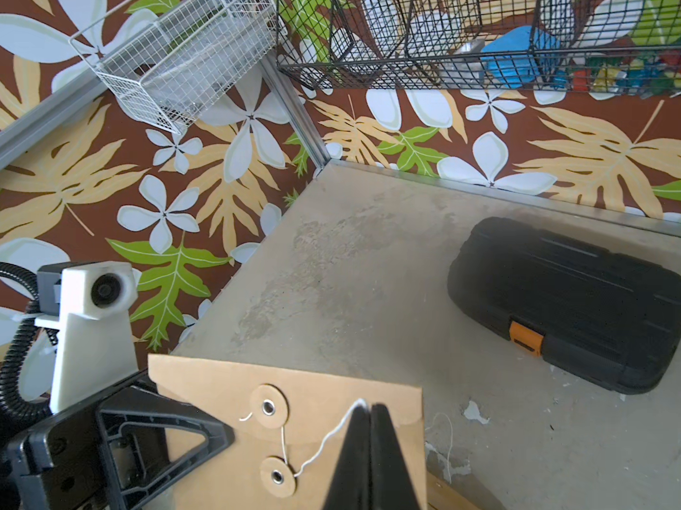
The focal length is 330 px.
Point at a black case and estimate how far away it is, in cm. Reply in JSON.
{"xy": [605, 304], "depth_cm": 36.9}
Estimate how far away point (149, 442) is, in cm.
20.4
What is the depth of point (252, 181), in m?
0.794
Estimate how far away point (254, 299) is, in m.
0.684
